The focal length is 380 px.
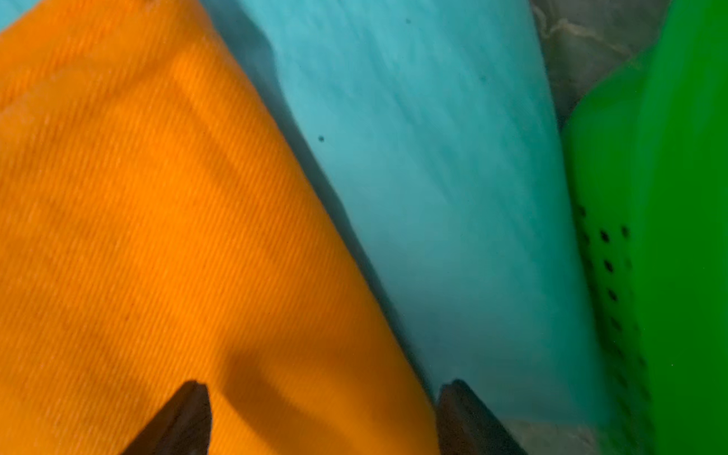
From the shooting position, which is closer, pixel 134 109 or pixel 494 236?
pixel 134 109

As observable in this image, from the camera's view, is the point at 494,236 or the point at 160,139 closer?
the point at 160,139

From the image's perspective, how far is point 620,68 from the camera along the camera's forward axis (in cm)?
13.7

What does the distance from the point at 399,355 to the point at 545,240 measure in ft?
0.165

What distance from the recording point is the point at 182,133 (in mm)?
87

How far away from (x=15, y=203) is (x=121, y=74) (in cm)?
3.9

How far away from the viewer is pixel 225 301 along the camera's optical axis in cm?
9.8

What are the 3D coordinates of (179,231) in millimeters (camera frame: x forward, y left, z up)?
(93, 48, -1)

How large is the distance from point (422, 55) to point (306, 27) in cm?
3.1

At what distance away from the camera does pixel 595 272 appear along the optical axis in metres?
0.116

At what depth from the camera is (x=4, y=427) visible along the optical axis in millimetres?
90

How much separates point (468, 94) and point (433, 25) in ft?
0.063

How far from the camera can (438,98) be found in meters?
0.100

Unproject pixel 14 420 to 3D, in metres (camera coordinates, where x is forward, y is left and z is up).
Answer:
(0.090, 0.089, -0.046)

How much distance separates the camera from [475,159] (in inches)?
4.08

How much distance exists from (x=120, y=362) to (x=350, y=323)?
6.2cm

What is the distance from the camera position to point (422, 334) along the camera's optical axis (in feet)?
0.390

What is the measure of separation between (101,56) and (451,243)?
100 millimetres

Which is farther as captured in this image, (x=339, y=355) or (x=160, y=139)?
(x=339, y=355)

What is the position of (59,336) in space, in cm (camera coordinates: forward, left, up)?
(9.0, 7.8, -2.6)

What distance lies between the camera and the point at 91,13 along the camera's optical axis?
8.4 centimetres
